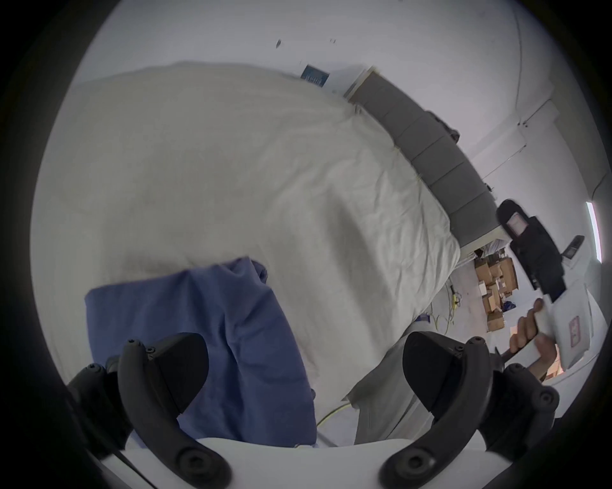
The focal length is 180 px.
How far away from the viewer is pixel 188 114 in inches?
10.29

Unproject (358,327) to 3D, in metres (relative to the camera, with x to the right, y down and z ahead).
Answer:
(0.087, 0.138, 0.276)

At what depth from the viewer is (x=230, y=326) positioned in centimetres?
16.0

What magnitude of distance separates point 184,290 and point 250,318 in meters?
0.08

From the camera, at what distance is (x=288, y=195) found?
1.006 feet

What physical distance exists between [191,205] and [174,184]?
46mm

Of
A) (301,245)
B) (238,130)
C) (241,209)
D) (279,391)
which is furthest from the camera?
(238,130)

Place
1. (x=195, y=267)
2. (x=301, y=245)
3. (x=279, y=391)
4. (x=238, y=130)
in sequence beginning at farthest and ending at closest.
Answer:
(x=238, y=130) > (x=301, y=245) > (x=195, y=267) > (x=279, y=391)

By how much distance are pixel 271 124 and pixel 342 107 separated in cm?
60.8

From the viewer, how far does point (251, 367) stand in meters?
0.15

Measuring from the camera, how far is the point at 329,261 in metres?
0.30

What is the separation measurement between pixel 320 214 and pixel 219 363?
0.920 feet

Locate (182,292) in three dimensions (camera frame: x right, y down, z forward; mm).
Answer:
(-131, 50, 158)

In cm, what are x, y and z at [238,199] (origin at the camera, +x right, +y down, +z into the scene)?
(-10.1, -6.9, 25.2)

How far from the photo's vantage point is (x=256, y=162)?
0.977ft

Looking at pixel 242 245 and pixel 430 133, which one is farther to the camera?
pixel 430 133

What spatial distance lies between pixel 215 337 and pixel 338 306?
0.608 ft

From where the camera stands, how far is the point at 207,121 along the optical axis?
0.910 feet

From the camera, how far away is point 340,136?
0.53 metres

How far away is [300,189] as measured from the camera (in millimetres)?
327

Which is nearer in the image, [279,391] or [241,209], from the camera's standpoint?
[279,391]

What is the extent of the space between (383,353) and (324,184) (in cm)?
36.7

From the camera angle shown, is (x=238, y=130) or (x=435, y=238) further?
(x=435, y=238)
